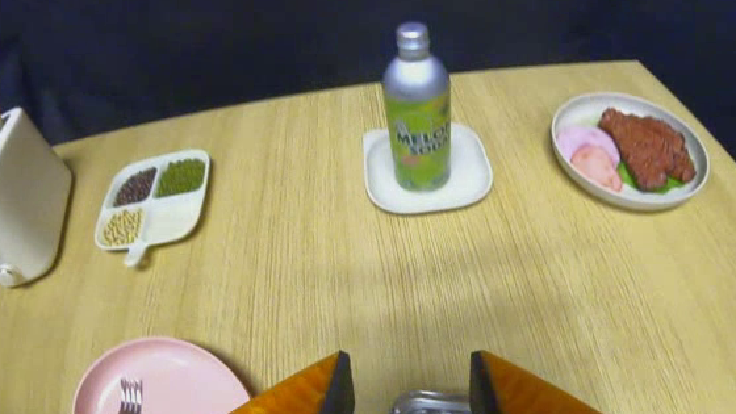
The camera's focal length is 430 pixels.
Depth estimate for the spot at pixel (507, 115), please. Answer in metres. 0.545 m
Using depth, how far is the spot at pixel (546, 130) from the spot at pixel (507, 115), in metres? 0.062 m
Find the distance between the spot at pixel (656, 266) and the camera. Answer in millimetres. 343 mm
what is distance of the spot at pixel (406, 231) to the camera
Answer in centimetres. 43.5 cm
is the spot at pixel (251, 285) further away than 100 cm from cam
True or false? false
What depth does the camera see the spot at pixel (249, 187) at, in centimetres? 52.5 cm
